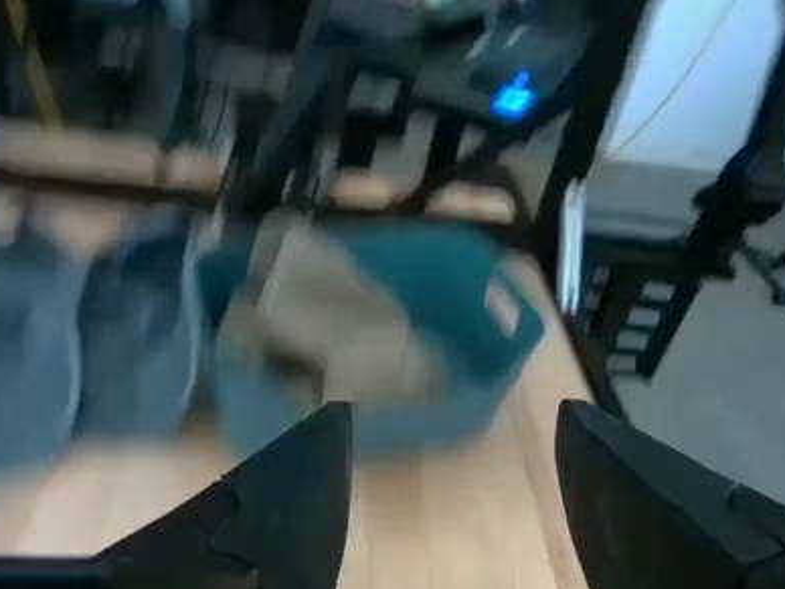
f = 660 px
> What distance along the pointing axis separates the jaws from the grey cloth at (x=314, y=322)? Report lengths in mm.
approx. 361 mm
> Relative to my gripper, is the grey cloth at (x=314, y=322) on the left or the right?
left
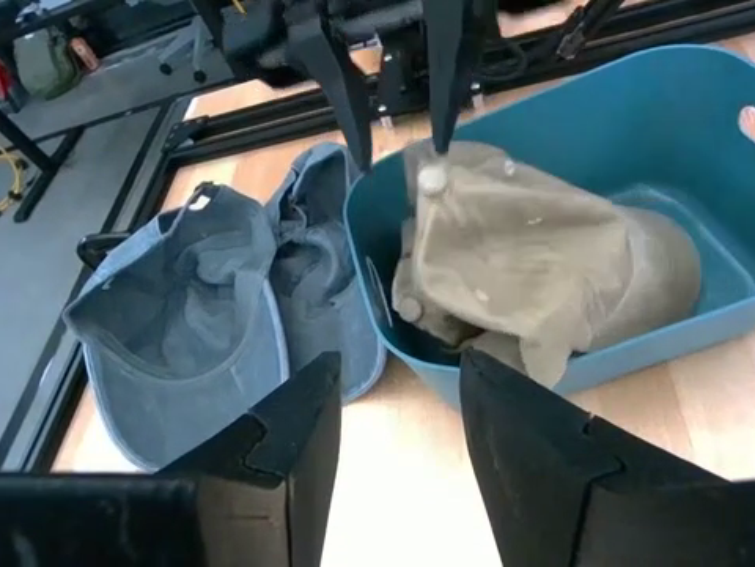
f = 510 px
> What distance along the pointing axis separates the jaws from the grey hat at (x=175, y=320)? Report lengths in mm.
approx. 374 mm
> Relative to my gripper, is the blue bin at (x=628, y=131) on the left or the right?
right
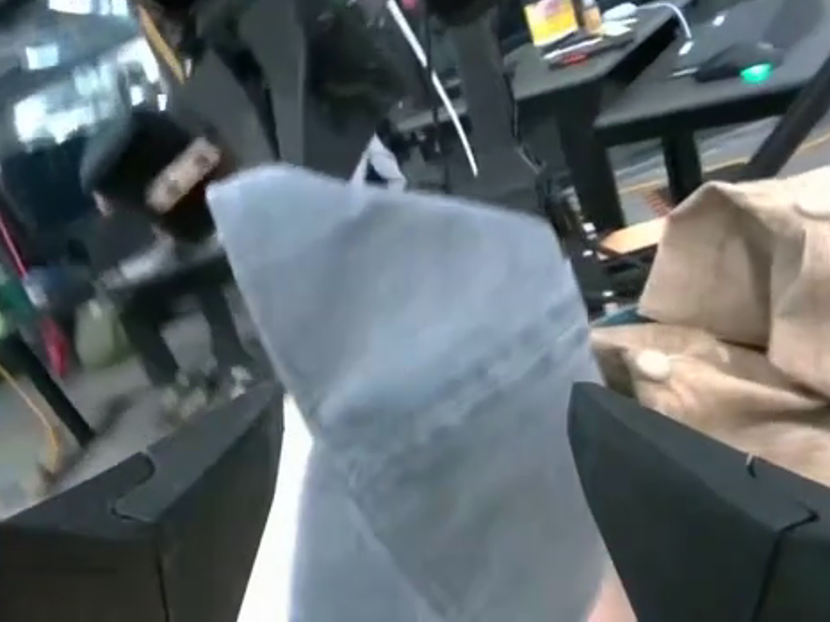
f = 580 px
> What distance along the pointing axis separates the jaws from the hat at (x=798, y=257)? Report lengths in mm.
approx. 175 mm
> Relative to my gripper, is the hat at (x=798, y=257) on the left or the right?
right
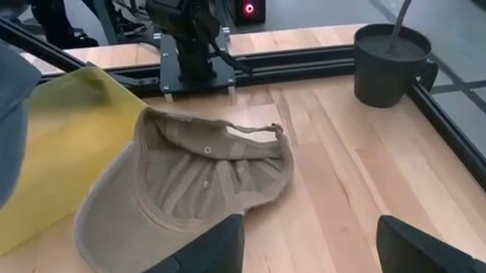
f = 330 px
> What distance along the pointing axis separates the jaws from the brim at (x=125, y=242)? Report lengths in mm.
approx. 220 mm
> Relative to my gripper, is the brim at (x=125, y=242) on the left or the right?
left
